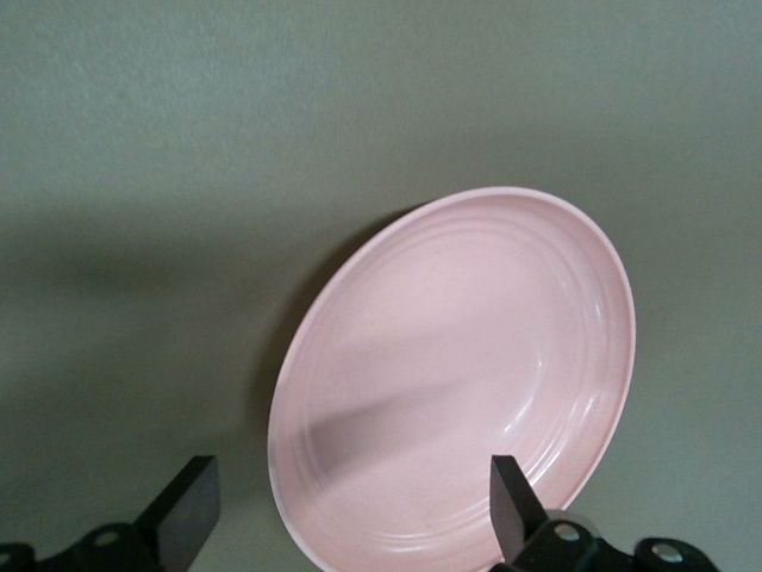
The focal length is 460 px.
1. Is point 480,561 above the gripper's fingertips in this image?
no
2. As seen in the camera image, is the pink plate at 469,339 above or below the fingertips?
above
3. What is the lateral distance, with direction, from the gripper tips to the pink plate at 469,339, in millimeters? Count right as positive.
+51
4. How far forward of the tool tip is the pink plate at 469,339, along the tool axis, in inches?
2.5
